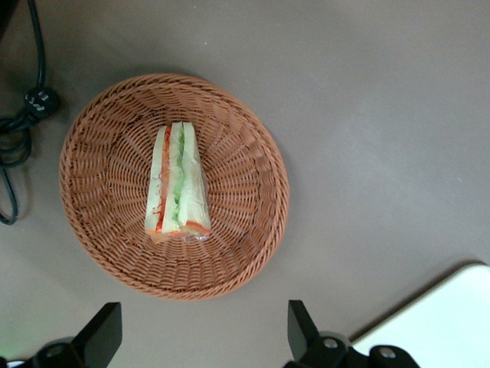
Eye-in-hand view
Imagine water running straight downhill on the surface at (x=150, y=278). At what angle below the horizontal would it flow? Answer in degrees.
60

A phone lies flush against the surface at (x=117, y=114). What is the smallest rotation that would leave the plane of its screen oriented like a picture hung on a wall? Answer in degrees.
28

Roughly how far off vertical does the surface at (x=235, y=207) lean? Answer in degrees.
83

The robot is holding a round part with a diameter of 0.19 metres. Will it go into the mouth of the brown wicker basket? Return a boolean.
True

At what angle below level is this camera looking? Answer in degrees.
74

